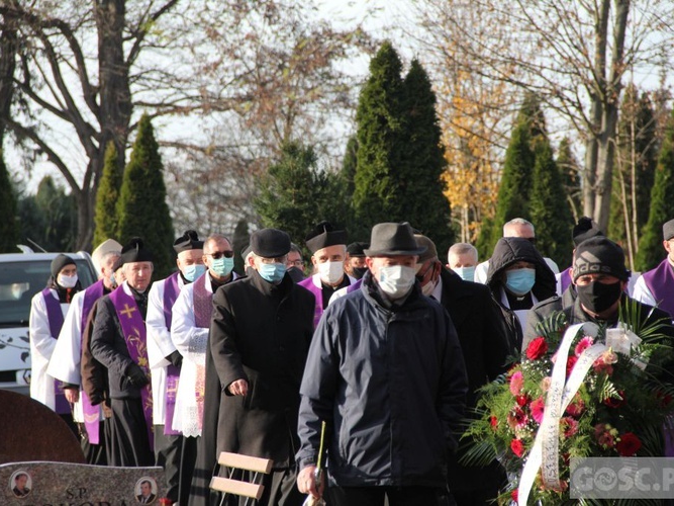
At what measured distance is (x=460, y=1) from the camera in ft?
144

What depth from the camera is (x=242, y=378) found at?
14.6 m

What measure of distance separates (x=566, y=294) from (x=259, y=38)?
1661 inches

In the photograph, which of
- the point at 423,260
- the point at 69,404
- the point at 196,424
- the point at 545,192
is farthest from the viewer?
the point at 545,192

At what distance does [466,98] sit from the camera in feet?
148

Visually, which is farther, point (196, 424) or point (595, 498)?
point (196, 424)

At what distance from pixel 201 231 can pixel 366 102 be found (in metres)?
40.9

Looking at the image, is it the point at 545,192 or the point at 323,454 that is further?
the point at 545,192

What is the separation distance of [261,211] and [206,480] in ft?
57.3

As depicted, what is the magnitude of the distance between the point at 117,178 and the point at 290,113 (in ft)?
13.6

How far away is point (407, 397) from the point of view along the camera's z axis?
1095 cm

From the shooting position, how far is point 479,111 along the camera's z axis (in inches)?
2136

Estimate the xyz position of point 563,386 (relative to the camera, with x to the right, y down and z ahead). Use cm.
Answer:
(96, 56, 997)

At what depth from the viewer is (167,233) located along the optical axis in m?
49.9

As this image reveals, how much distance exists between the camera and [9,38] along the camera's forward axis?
2227 inches

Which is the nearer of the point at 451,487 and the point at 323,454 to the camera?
the point at 323,454

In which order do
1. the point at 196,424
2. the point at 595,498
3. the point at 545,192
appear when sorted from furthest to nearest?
1. the point at 545,192
2. the point at 196,424
3. the point at 595,498

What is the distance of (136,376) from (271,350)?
409 cm

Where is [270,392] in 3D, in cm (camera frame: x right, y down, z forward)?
(-43, 90, 1515)

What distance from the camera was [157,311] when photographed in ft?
62.7

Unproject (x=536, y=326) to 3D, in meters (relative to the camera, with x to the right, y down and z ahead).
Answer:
(0.94, 0.35, 11.11)

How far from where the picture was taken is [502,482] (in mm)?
13747

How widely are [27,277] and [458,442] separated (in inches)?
597
